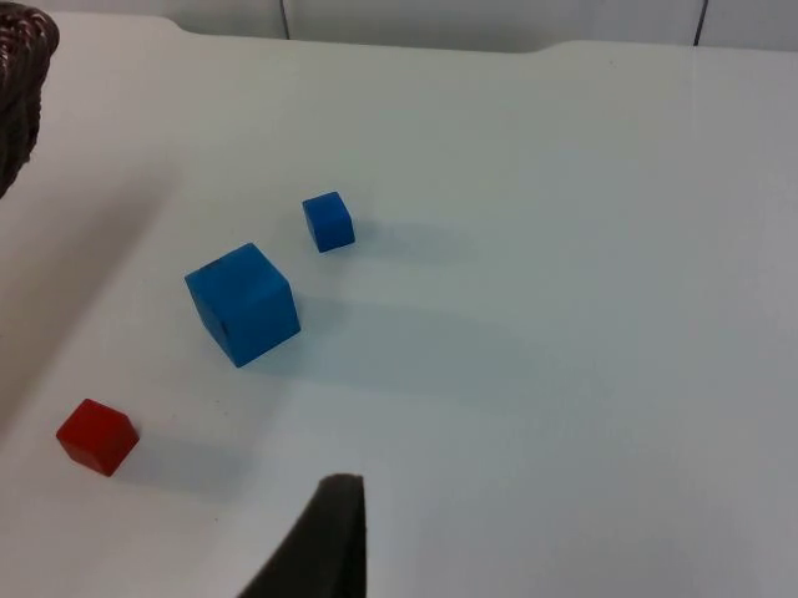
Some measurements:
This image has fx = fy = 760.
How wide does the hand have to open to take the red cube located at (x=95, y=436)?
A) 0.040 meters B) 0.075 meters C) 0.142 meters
A)
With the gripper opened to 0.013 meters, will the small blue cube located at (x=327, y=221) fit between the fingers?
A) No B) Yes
A)
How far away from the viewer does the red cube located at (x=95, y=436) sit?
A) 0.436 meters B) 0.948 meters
A)
